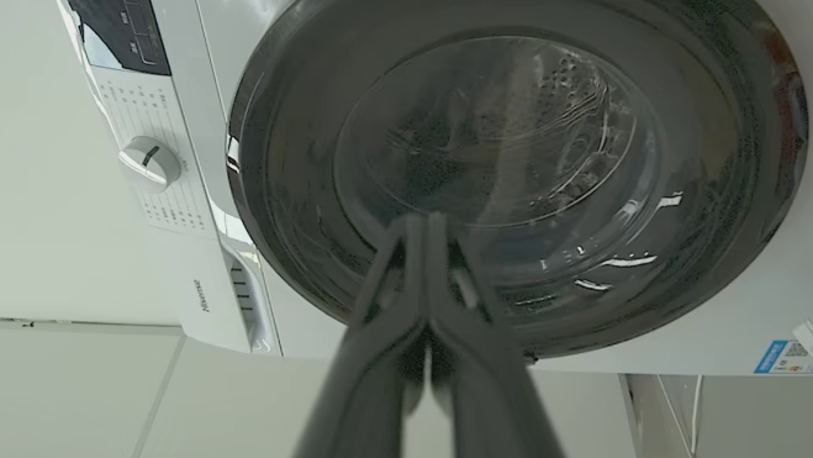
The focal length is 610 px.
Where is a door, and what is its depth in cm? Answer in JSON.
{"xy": [517, 130], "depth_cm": 57.2}
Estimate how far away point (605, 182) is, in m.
0.601
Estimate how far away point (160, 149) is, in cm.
57.5
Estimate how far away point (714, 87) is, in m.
0.452
